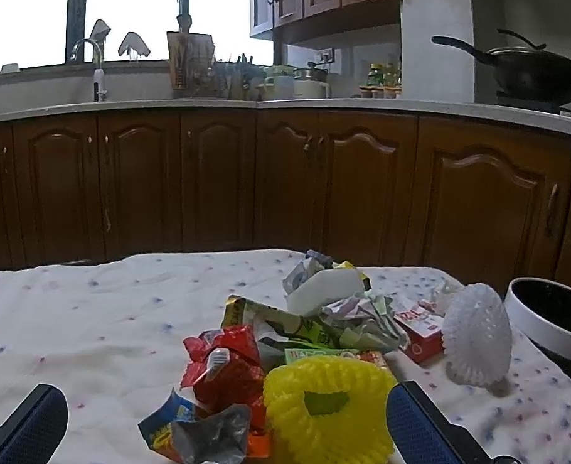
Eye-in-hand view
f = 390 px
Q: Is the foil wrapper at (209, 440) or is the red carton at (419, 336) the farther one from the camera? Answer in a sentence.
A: The red carton is further away.
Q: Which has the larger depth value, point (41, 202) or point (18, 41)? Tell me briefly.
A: Point (18, 41).
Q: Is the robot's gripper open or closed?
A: The gripper is open.
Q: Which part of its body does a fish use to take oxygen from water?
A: A fish uses its gills to take oxygen from water.
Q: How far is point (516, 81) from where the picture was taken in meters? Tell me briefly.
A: Looks like 0.91 meters.
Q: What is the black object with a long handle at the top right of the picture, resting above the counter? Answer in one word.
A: Pan
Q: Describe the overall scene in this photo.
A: A pile of crumpled wrappers, packaging and bumpy-textured items sits on a table covered with a pale patterned cloth. Behind it is a kitchen with dark brown wooden cabinets, a long counter and a window. Various cooking items are set out along the counter.
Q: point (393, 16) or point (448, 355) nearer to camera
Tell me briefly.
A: Closer: point (448, 355)
